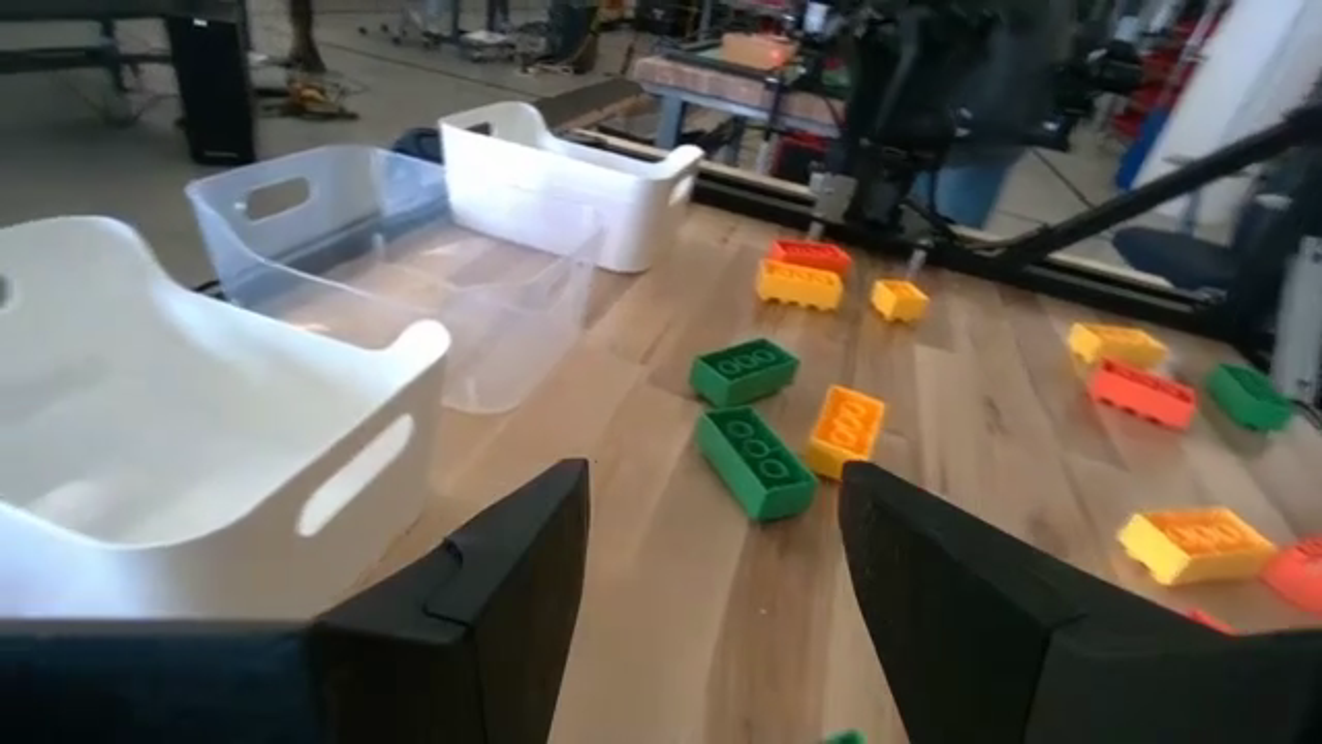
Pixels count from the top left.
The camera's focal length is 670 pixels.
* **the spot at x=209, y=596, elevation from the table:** 61 millimetres
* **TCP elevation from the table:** 151 millimetres
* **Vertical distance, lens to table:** 224 millimetres
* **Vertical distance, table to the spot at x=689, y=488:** 0 millimetres
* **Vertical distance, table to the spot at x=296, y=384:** 30 millimetres
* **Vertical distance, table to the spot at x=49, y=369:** 20 millimetres
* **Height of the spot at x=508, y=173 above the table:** 56 millimetres
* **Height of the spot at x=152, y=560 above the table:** 81 millimetres
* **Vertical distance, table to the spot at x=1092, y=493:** 0 millimetres
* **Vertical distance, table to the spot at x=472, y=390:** 17 millimetres
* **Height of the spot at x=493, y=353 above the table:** 40 millimetres
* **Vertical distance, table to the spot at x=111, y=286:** 54 millimetres
